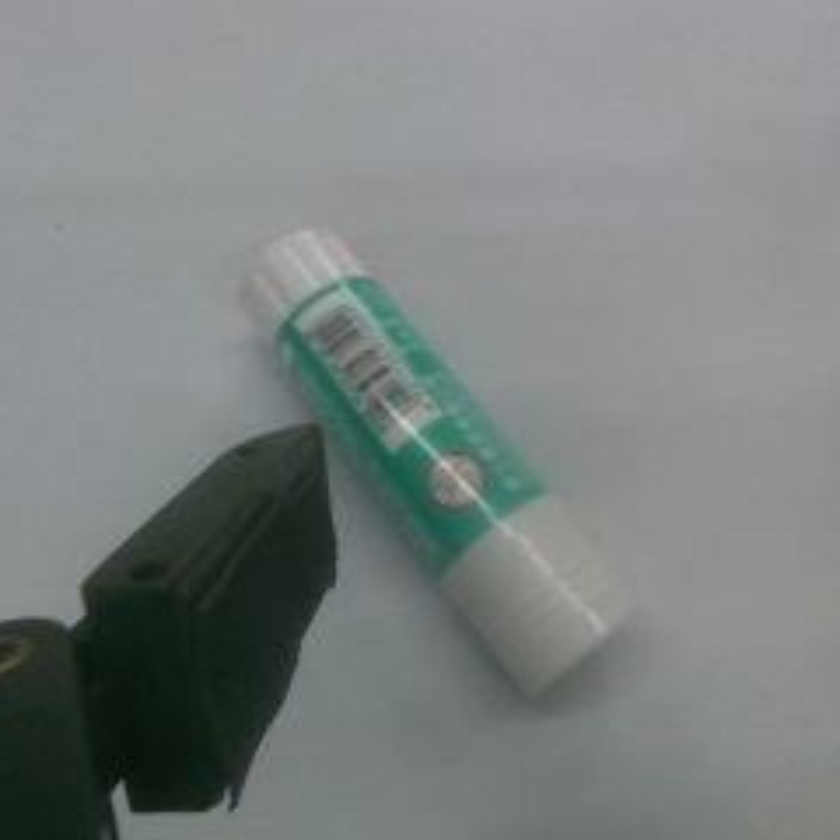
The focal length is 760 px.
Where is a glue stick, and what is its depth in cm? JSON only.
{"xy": [540, 596], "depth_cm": 12.5}
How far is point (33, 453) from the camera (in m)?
0.15
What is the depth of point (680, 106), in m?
0.21
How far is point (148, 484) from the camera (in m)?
0.15
